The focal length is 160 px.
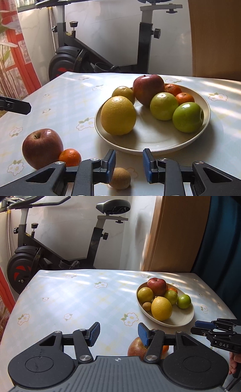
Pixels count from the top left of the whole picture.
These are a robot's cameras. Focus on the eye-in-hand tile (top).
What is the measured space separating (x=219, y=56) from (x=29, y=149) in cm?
49.3

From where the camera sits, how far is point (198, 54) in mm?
416

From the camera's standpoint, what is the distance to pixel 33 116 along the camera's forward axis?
0.392 meters

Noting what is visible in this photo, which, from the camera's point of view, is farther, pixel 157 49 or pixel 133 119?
pixel 157 49

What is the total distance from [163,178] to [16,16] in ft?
3.417

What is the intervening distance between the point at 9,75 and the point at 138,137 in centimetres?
83.2

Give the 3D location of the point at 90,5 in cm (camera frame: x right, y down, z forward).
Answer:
(-23.9, -72.5, 109.5)

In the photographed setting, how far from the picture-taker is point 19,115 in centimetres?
42.5

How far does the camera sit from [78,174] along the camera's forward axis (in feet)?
0.256

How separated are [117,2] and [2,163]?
3.703ft

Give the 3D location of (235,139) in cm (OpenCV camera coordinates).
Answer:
(17.7, 5.9, 19.5)

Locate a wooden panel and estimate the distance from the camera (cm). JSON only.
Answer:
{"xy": [237, 24], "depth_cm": 31.6}

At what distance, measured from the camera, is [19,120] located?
39.2 cm

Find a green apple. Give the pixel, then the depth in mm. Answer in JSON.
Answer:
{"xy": [188, 117], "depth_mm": 205}

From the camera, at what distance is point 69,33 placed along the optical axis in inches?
38.96

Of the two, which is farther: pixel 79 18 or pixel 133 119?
pixel 79 18

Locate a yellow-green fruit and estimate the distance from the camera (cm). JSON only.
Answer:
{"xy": [164, 106], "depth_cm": 24.9}

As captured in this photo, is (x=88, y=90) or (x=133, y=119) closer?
(x=133, y=119)

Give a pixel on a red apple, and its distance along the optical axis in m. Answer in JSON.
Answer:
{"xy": [149, 89], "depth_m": 0.282}

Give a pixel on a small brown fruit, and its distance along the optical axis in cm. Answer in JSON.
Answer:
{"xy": [120, 178], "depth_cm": 16.6}

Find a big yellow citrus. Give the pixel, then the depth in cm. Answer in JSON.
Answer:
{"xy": [118, 116], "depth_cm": 23.6}

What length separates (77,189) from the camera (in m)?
0.061

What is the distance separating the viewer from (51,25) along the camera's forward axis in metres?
1.281
